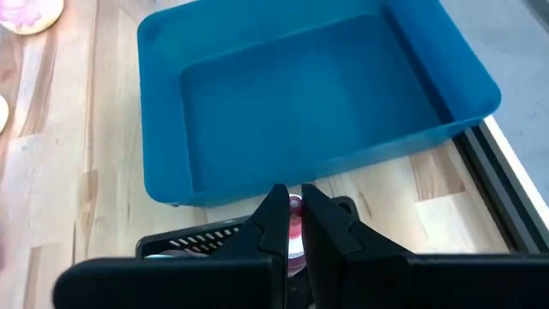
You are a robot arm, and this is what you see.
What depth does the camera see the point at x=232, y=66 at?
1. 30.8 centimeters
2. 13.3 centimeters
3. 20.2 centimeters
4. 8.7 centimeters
1
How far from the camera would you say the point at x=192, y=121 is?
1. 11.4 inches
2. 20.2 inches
1
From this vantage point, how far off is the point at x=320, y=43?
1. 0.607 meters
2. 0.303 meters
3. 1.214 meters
2
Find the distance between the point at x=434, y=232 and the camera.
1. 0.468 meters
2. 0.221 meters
2
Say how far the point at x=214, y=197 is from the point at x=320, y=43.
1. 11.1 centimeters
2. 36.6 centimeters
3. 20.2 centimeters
3
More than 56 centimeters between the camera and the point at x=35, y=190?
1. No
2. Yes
1
